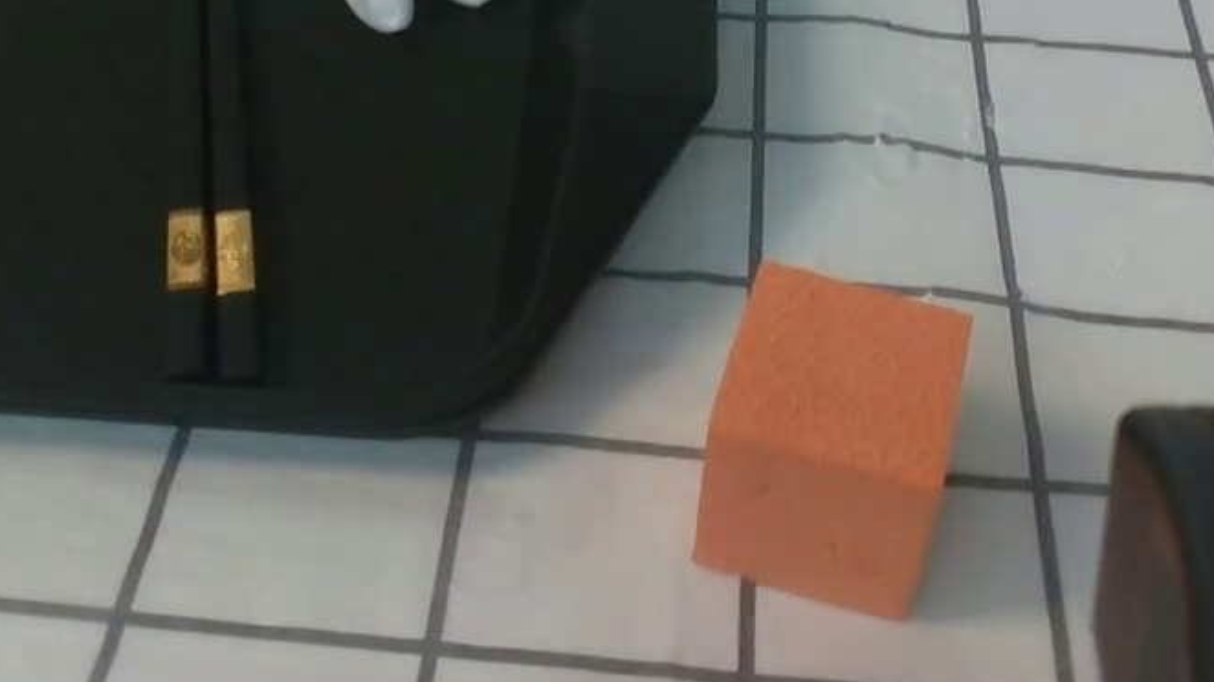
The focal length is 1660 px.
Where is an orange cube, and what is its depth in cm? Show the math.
Location: (837, 433)
Endpoints: (794, 594), (867, 286)
Apparent size = sqrt((867 - 794)**2 + (594 - 286)**2) = 317 px
Actual size ~ 4.8 cm
Distance from the camera = focal length * actual size / apparent size = 1660 * 4.8 / 317 = 25.1 cm
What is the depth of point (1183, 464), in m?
0.099
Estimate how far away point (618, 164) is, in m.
0.290
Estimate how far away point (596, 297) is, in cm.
30.2
